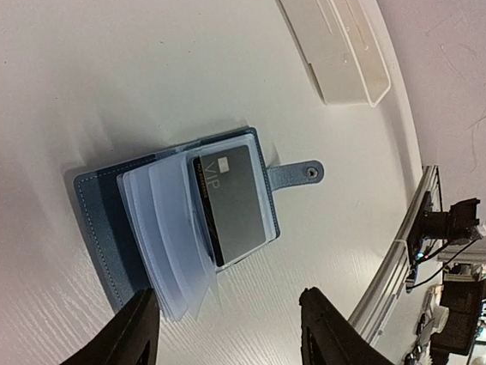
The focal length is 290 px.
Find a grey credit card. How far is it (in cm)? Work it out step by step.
Position in the image: (230, 197)
Opposite edges: (220, 152), (242, 255)
Apparent size = √((242 - 220)² + (255 - 152)²) = 105 px
True size ≈ 8.6 cm
Depth = focal length · true size / apparent size = 290 · 8.6 / 105 = 23.8 cm
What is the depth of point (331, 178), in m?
0.339
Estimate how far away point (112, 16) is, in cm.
18.5
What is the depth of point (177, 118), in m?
0.214
